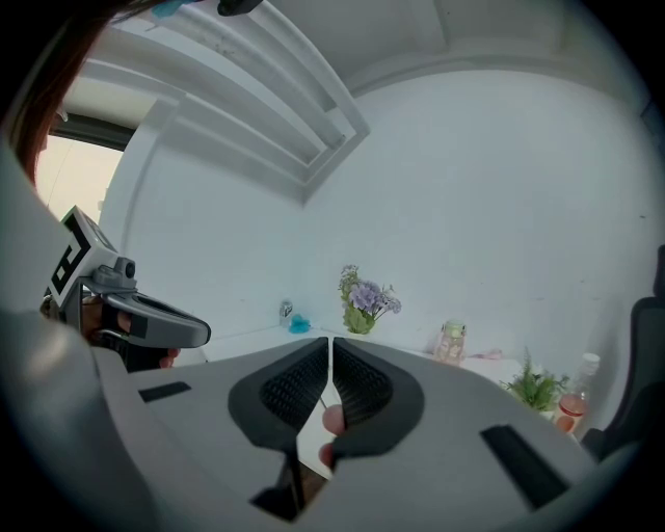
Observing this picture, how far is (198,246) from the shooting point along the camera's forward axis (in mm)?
575

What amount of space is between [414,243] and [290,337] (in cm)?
76.0

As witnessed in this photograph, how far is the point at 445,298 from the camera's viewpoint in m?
0.575

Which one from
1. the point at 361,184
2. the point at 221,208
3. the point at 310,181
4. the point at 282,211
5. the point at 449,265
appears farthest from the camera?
the point at 310,181

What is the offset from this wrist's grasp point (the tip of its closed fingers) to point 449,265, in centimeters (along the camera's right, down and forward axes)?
(49.6, -4.3, 47.1)

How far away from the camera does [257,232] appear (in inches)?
32.07

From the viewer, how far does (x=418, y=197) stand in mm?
669

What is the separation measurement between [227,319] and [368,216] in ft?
2.916

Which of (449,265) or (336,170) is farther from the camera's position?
(336,170)

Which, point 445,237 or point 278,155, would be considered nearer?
point 445,237

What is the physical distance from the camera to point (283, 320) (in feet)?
2.905

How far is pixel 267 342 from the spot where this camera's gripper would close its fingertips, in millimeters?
712

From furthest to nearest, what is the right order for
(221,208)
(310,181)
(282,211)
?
(310,181)
(282,211)
(221,208)

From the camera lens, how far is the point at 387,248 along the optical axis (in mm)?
739

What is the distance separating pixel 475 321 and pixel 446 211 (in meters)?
0.487

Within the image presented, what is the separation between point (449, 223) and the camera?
585 millimetres

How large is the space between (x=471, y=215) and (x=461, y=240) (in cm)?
12.0

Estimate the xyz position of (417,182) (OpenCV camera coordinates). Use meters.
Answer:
(0.411, -0.398, 0.672)

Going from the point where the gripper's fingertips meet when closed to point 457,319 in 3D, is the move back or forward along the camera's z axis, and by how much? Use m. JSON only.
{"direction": "forward", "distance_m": 0.429}

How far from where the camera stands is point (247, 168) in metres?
0.756

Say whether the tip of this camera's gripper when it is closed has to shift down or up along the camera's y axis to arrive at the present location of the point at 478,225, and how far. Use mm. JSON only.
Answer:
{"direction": "up", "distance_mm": 209}

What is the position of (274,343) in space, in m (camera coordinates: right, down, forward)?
(-0.274, 0.375, 0.663)

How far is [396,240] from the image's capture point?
71.6cm

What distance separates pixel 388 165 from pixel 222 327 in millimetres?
1196

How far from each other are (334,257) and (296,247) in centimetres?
29.1

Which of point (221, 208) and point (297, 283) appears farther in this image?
point (297, 283)

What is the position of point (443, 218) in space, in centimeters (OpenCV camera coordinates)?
(48.4, -19.6, 60.1)
